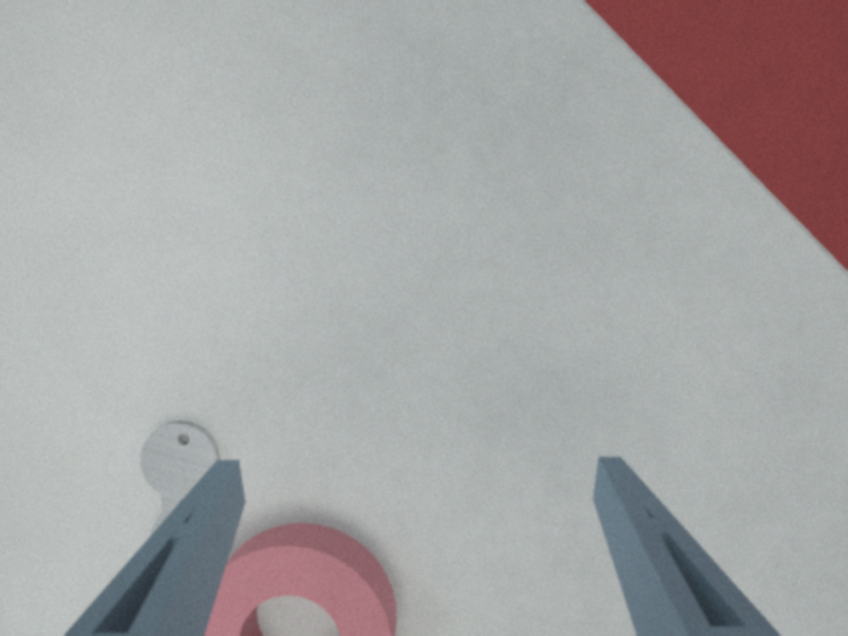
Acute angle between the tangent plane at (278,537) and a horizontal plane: 90°
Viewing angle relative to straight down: 4°
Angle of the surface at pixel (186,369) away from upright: 90°
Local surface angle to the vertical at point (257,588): 90°
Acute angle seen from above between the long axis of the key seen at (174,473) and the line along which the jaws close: 89°
